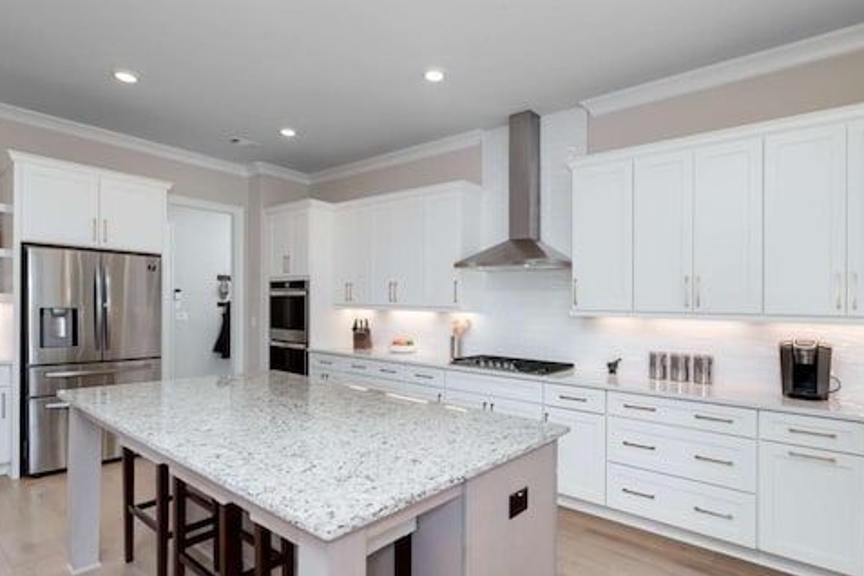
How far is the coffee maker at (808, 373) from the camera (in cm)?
262.5
